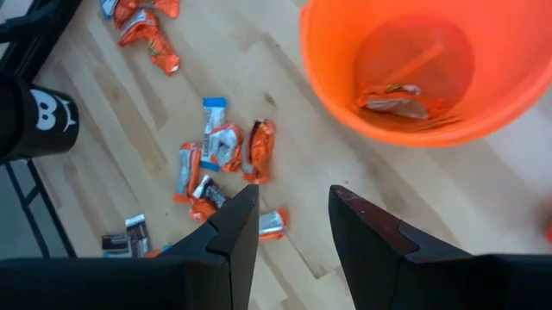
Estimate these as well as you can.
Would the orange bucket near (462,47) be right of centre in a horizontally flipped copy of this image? no
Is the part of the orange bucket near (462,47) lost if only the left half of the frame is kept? yes
